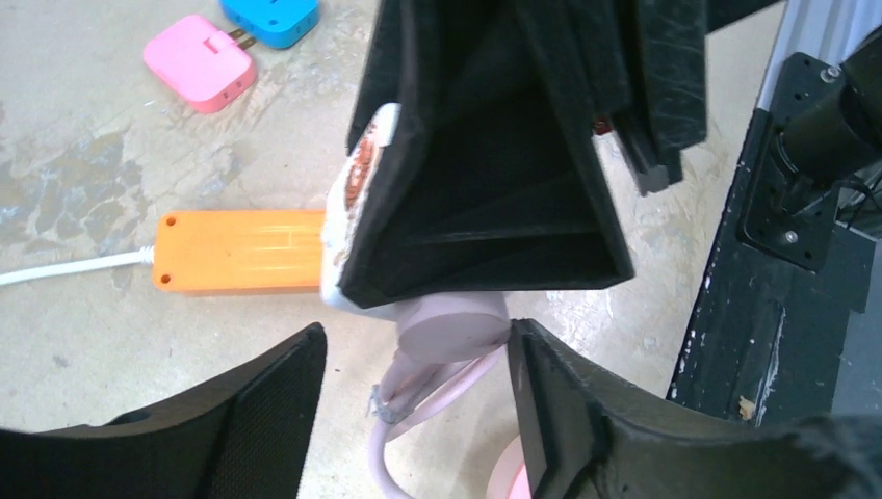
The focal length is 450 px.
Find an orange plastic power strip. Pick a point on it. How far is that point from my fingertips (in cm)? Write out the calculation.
Where the fingertips would meet: at (423, 326), depth ≈ 14.8 cm
Orange plastic power strip: at (228, 252), depth ≈ 27.3 cm
Ahead = object depth - fingertip depth = 27.3 - 14.8 = 12.5 cm
Right of the fingertips ≈ -12.7 cm
Down from the fingertips ≈ -2.5 cm
Total distance = √(ahead² + right² + down²) = √(12.5² + (-12.7)² + (-2.5)²) = 18.0 cm
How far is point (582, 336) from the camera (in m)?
0.320
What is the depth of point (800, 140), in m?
0.344
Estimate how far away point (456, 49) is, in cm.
6.2
